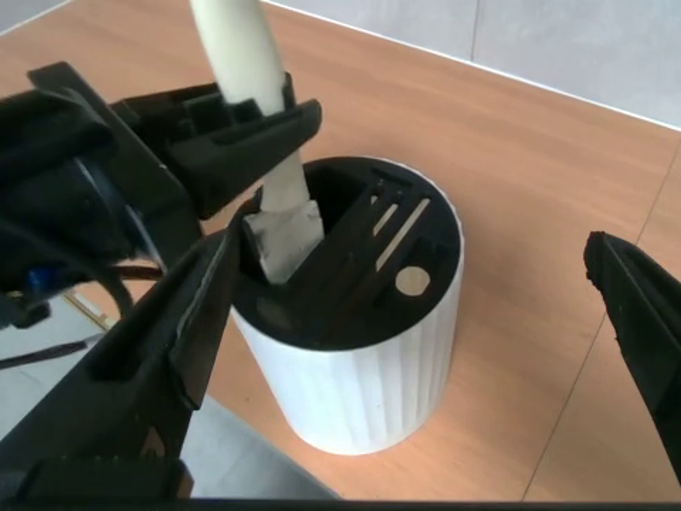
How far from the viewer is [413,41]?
730 millimetres

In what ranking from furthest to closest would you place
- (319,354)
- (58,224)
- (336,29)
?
(336,29), (319,354), (58,224)

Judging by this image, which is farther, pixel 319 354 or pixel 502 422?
pixel 502 422

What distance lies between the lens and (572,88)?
60.6cm

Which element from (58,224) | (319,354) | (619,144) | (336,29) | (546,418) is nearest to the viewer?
(58,224)

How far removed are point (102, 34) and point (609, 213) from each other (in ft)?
2.991

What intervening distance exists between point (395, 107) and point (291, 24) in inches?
12.26

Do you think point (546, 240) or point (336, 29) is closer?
point (546, 240)

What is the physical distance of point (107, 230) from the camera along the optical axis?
19.3 centimetres

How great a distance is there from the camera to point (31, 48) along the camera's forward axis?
2.896 feet

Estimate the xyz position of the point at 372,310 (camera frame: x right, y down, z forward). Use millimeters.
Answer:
(19, 31, 266)

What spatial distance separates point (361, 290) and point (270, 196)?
7.4cm

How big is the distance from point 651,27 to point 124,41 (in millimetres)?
835

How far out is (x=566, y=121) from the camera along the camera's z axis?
59.4cm

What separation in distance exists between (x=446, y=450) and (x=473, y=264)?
0.624ft

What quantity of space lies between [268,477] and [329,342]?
0.982m

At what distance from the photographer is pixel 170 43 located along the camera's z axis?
83.7 centimetres

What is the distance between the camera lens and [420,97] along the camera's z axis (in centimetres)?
66.1

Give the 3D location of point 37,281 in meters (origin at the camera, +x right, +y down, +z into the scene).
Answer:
(-0.117, 0.010, 0.190)

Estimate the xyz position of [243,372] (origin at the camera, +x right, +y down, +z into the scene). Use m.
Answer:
(-0.089, 0.108, 0.437)

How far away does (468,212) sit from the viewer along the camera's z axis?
0.519 m

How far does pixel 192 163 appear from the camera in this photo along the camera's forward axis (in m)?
0.188

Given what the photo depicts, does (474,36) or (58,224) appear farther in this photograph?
(474,36)
